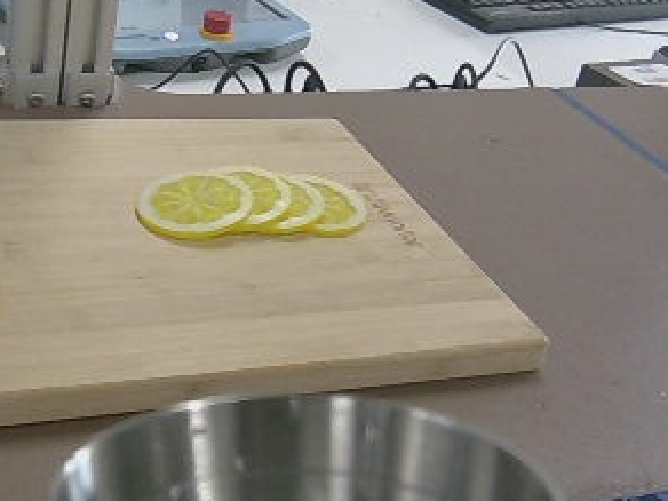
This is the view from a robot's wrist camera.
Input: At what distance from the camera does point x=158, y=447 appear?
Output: 13 cm.
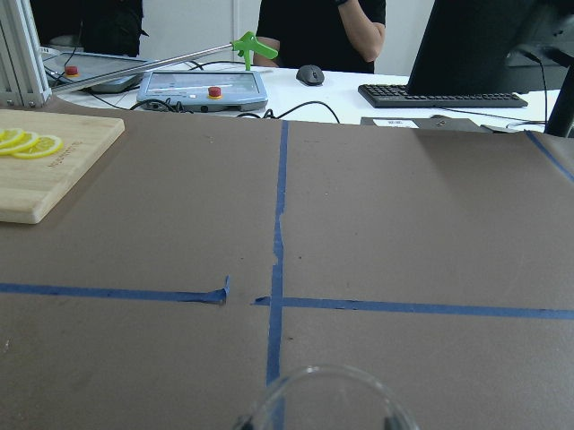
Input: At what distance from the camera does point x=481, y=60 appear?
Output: 71 cm.
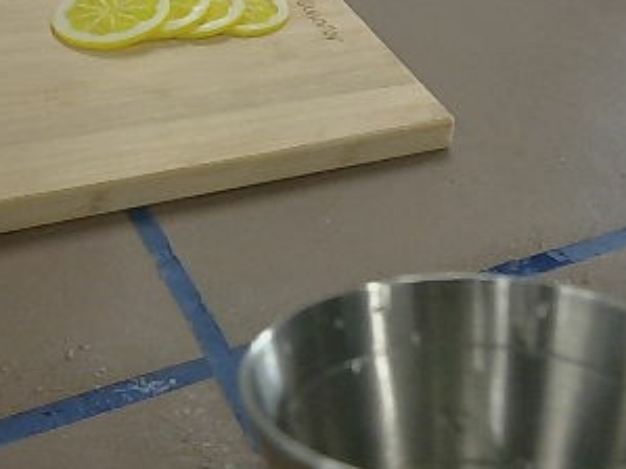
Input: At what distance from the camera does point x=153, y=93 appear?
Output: 46 cm.
